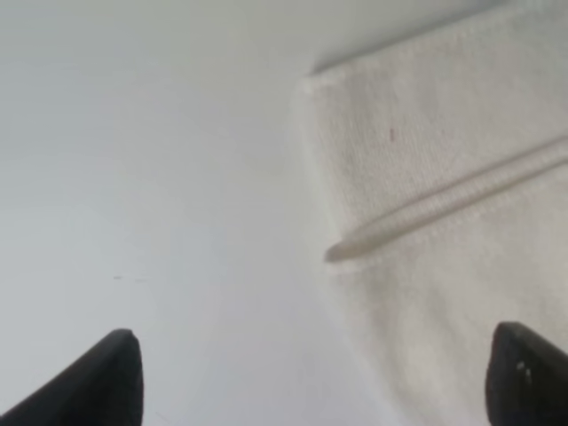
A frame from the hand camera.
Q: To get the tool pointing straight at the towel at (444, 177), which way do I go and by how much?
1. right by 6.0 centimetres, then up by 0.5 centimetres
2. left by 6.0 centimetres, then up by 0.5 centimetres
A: 1
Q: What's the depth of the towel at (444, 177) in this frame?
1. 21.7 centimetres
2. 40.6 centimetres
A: 1
